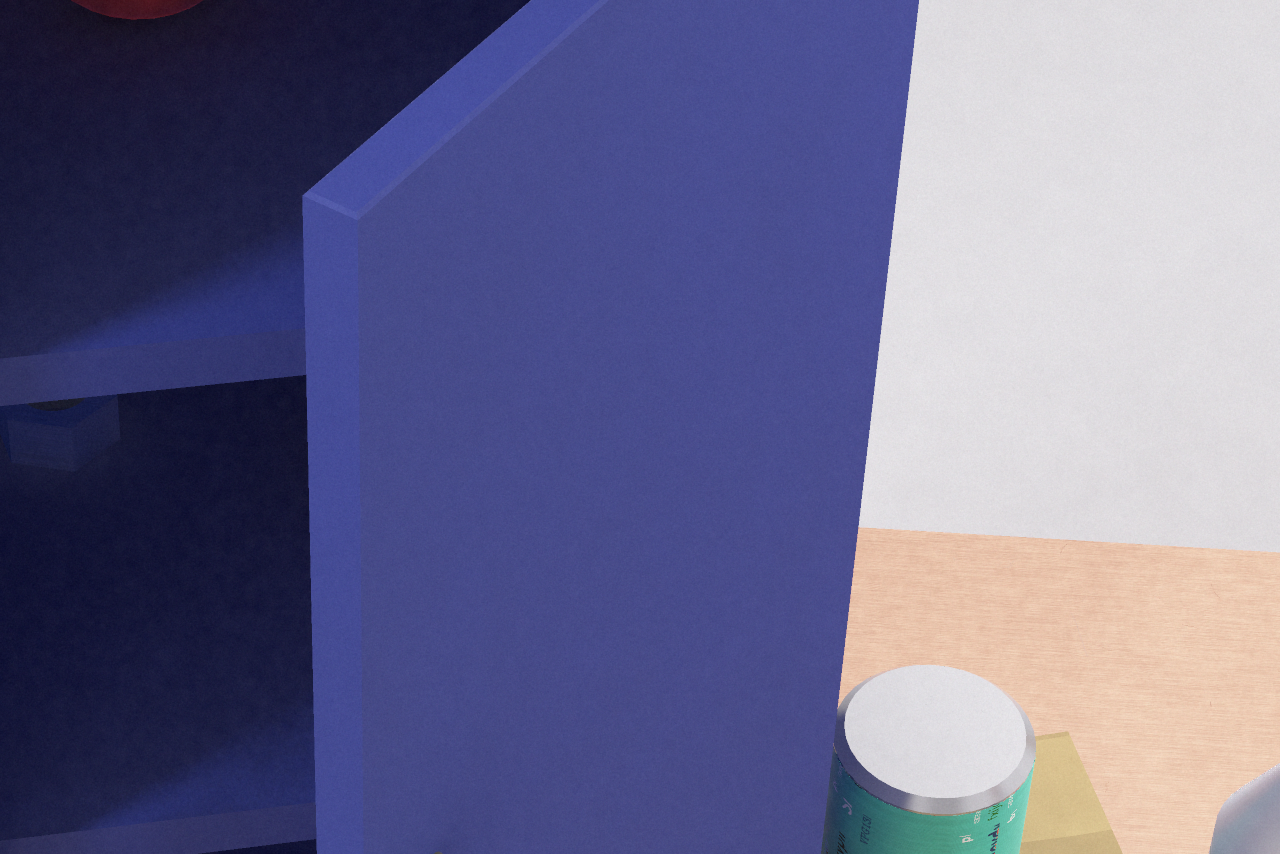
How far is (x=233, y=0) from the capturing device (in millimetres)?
1144

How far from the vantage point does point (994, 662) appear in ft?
4.990

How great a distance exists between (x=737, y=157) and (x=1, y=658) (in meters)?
0.393

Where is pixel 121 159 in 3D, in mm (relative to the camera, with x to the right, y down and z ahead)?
(-152, -78, 1083)

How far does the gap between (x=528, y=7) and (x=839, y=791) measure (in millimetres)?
579

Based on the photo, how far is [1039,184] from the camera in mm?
2890

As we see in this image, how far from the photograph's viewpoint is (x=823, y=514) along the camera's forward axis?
1.080 meters

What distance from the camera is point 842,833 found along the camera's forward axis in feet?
4.420

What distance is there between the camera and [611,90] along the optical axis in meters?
0.839

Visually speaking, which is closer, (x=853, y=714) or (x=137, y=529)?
(x=137, y=529)

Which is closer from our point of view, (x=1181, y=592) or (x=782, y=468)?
(x=782, y=468)

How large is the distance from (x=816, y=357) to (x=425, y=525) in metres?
0.207

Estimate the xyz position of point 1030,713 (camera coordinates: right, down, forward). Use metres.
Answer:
(0.158, 0.116, 1.500)

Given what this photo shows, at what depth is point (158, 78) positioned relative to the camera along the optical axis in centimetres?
111.3

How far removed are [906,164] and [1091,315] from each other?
219mm

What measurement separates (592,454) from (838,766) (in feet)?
1.456

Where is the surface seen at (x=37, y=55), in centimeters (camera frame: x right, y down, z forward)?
(-18.2, -11.2, 111.9)

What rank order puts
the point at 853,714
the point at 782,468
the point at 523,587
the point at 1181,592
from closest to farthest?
the point at 523,587 < the point at 782,468 < the point at 853,714 < the point at 1181,592

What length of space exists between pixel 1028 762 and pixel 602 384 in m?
0.474

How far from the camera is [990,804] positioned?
4.324 ft

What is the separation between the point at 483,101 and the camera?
78.8 cm

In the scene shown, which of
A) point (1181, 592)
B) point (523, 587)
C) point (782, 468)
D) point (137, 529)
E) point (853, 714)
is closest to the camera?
point (523, 587)
